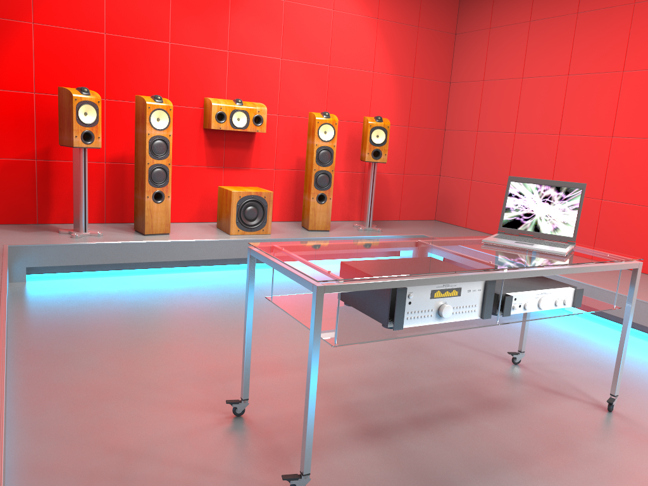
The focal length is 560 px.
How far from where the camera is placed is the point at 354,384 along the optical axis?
2.55m

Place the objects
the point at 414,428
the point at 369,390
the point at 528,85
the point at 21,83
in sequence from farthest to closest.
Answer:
1. the point at 528,85
2. the point at 21,83
3. the point at 369,390
4. the point at 414,428

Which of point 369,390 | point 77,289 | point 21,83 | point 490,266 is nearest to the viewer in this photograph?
point 490,266

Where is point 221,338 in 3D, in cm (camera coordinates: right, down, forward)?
(-54, 51, 298)

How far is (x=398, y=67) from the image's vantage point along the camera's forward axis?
18.7 feet

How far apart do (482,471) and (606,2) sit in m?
4.05

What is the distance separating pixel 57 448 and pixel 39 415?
261mm

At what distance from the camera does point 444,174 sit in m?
6.17

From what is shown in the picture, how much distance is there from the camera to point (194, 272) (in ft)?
14.1

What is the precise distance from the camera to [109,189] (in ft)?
15.1

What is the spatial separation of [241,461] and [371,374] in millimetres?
925

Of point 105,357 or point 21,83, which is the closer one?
point 105,357

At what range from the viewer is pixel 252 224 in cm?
461

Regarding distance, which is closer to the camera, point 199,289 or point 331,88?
point 199,289

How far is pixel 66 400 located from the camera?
2216 millimetres

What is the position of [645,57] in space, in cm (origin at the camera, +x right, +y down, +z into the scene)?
(240, -138, 419)

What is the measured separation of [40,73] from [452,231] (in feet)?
12.6

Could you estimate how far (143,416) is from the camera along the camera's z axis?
214cm

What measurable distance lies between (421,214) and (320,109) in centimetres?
170

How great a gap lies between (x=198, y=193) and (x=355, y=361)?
270cm

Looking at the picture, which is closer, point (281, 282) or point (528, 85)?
point (281, 282)

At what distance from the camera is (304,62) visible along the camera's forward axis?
5.20m

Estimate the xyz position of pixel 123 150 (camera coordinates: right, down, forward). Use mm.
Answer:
(-1647, -760, 4600)
